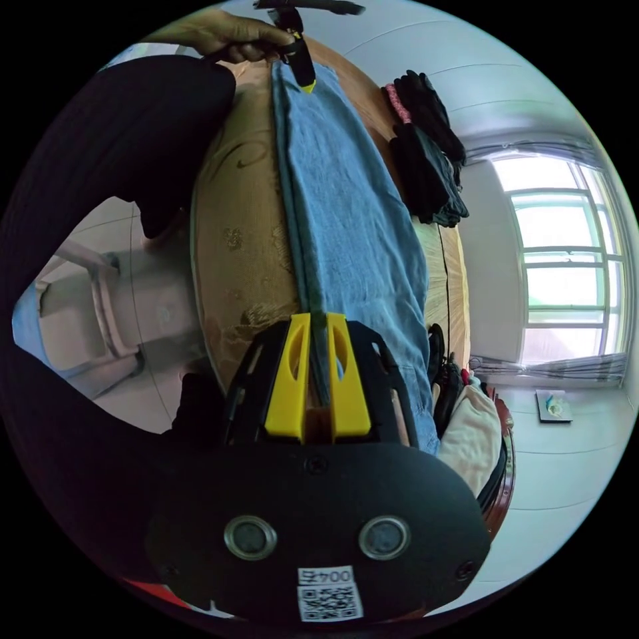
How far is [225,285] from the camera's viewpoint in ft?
0.76

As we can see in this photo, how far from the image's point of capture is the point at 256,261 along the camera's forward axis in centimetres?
20.9

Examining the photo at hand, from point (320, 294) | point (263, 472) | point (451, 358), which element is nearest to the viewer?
point (263, 472)

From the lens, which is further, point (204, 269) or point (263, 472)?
point (204, 269)

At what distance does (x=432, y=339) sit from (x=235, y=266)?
0.70 m

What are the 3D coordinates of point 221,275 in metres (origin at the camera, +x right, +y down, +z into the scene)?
(-0.140, -0.073, 0.231)

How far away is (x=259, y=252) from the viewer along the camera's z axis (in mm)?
206

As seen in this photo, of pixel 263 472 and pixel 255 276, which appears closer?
pixel 263 472

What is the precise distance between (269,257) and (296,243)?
0.04 meters

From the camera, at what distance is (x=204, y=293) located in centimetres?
26.0

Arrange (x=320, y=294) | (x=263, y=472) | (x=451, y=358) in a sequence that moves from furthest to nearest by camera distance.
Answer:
1. (x=451, y=358)
2. (x=320, y=294)
3. (x=263, y=472)

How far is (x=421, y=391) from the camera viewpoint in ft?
1.65

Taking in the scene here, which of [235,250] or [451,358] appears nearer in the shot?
[235,250]

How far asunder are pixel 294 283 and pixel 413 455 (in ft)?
0.65

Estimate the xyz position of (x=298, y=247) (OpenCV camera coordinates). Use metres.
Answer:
(-0.027, -0.090, 0.198)

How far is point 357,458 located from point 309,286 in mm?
181

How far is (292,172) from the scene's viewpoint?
0.591ft

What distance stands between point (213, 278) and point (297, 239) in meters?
0.14

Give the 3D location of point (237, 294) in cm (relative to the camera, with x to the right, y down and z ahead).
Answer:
(-10.9, -4.3, 22.4)

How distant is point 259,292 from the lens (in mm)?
215

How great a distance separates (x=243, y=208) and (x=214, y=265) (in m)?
0.09

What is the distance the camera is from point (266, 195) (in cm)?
19.1

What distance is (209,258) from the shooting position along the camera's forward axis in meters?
0.24
